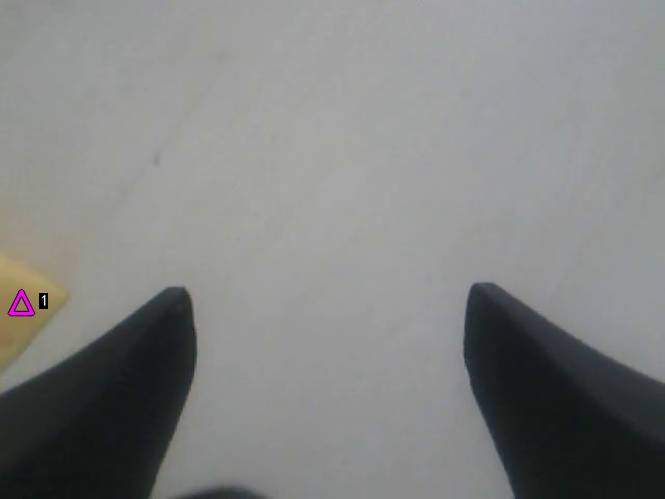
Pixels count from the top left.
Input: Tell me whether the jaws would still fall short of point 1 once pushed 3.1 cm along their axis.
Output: yes
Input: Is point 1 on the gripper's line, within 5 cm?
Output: no
